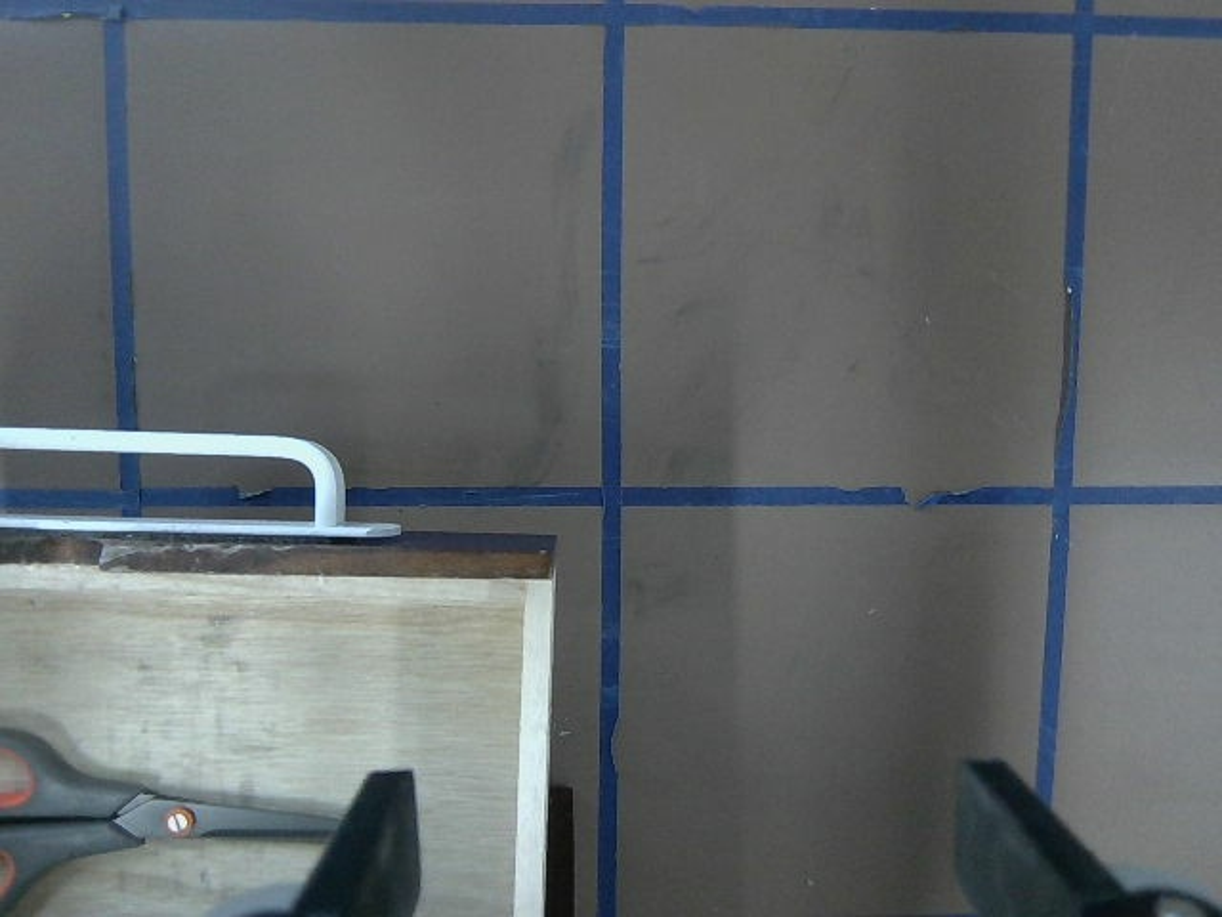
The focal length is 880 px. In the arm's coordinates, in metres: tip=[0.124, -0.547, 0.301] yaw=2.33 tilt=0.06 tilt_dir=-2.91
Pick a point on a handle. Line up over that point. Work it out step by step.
Handle: at (35, 849)
Going straight down, the gripper lands at: (623, 544)
Gap right in the picture ≈ -0.227 m
Gap up in the picture ≈ -0.092 m
Picture right, in the arm's axes = (cos(yaw), sin(yaw)) = (cos(2.33), sin(2.33)) = (-0.688, 0.725)
Picture up, in the arm's axes = (-sin(yaw), cos(yaw)) = (-0.725, -0.688)
Move = gap right × picture right + gap up × picture up = -0.227 × (-0.688, 0.725) + (-0.092) × (-0.725, -0.688) = (0.223, -0.101) m
Target = tip + move = (0.124, -0.547) + (0.223, -0.101) = (0.347, -0.648) m
Length of the move = √(0.223² + (-0.101)²) = 0.245 m
Already lined up (within 0.02 m)? 0.245 ≥ 0.02, so no
